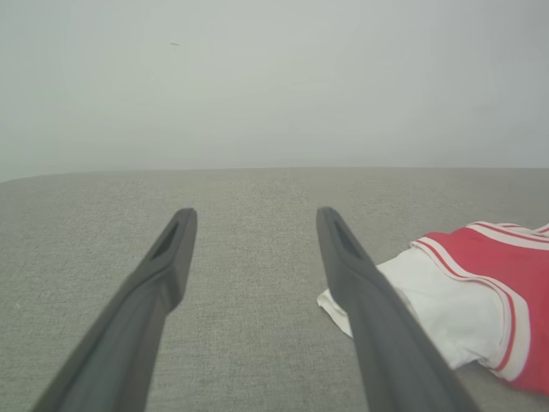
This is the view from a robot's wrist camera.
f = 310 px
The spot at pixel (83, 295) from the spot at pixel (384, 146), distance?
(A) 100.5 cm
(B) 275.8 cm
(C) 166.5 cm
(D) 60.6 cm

(D)

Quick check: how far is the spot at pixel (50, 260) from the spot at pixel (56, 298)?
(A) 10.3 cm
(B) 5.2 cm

(B)

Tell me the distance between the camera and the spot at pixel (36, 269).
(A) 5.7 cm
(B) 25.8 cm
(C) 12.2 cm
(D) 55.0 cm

(B)

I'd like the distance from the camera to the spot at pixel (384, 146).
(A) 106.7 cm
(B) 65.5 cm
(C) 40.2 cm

(B)

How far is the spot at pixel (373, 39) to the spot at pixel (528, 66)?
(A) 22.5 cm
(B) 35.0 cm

(B)

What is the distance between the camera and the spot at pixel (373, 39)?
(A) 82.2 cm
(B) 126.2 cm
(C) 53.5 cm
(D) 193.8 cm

(C)

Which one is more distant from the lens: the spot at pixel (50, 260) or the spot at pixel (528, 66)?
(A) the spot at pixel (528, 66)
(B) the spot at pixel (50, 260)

(A)

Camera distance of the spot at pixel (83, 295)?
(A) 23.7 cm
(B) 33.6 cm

(A)

